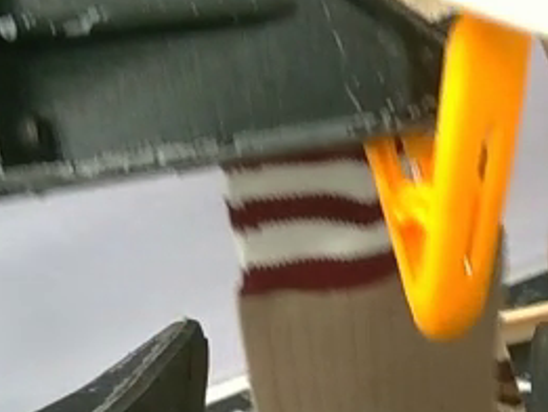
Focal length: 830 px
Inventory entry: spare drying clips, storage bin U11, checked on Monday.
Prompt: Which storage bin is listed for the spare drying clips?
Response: U11

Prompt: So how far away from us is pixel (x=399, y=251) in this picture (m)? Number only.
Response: 0.142

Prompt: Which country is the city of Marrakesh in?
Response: Morocco

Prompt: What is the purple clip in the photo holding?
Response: The clip is orange, not purple; it's by a striped sock-like knit.

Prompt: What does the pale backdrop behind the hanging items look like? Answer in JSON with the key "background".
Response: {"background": "a plain, pale whitish surface"}

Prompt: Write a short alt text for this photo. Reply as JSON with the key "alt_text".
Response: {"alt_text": "Close-up of a ribbed knit item with stripes hanging below a dark bar, beside a bright plastic clip"}

